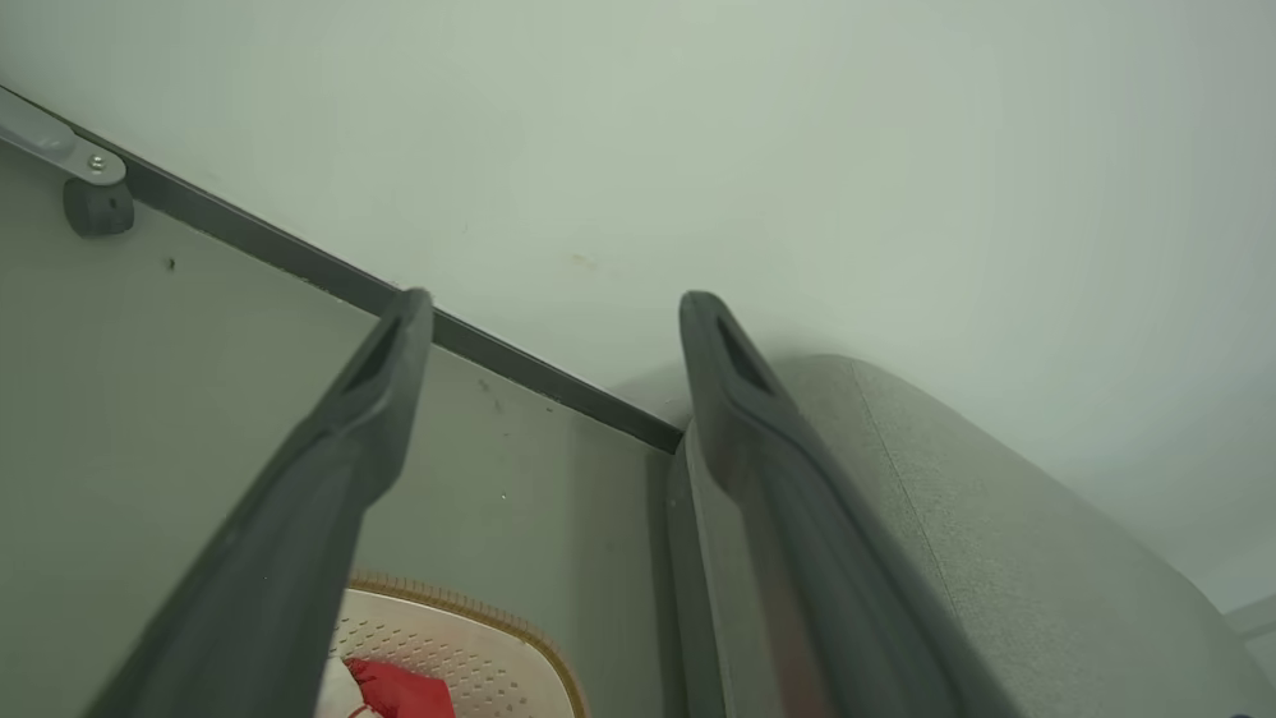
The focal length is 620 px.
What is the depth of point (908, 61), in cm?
53.5
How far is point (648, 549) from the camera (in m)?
0.77
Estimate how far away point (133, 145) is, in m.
0.59
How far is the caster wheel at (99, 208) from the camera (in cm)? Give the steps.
True size: about 5.9 cm
Opposite edges: (64, 208), (133, 208)
Size in the image = 133 - 64 = 69 px
Distance = focal length * true size / size in the image = 620 * 5.9 / 69 = 53.0 cm
